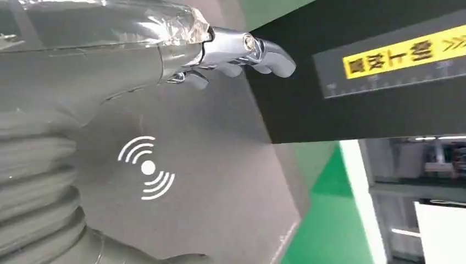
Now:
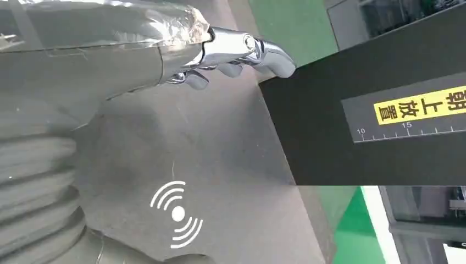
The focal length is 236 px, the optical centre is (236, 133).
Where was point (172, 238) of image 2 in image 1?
[143, 190]
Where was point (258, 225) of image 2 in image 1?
[232, 181]
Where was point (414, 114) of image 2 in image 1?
[381, 66]
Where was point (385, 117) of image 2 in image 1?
[354, 71]
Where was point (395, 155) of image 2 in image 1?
[363, 109]
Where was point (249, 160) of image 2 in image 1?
[223, 118]
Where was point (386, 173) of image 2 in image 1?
[353, 127]
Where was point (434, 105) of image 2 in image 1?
[400, 56]
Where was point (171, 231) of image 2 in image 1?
[141, 184]
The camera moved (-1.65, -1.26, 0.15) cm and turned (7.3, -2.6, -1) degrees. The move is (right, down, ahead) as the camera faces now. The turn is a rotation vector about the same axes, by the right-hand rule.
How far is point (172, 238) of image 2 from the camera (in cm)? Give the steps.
In image 1: (143, 190)
Lens distortion: small
Without the rotation = (143, 190) rotated by (-7.3, 2.6, 1) degrees = (151, 220)
Shift in x = 151 − 172 = -21 px
Pixels from centre = 151 − 236 = -85 px
Depth = (focal length × move right − pixels from centre × move ahead) / shift = (236 × (-1.65) − (-85) × 0.15) / (-21) = (-389.4 − (-12.75)) / (-21) = -376.65 / (-21) = 17.9 cm
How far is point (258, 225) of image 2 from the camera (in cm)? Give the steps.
In image 1: (232, 181)
Lens distortion: small
Without the rotation = (232, 181) rotated by (-7.3, 2.6, 1) degrees = (242, 213)
Shift in x = 242 − 258 = -16 px
Pixels from centre = 242 − 236 = 6 px
Depth = (focal length × move right − pixels from centre × move ahead) / shift = (236 × (-1.65) − 6 × 0.15) / (-16) = (-389.4 − 0.9) / (-16) = -390.3 / (-16) = 24.4 cm
